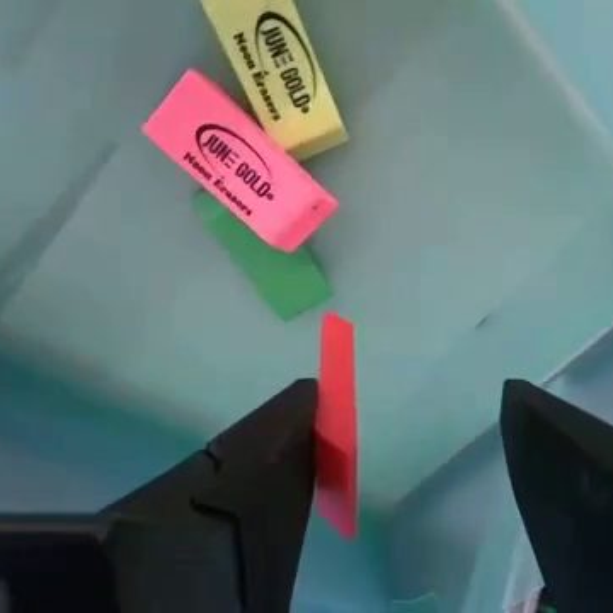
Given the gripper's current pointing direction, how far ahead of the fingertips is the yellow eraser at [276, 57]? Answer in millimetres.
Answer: Approx. 51 millimetres.
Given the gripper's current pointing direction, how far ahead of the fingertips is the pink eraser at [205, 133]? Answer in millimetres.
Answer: Approx. 47 millimetres.
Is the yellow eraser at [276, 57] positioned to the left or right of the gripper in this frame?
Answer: Going by the photo, left.
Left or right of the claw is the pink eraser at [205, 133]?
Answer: Left, I think.
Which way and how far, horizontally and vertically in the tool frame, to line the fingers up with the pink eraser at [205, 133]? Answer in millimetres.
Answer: Move the gripper 51 millimetres to the left and 50 millimetres up.
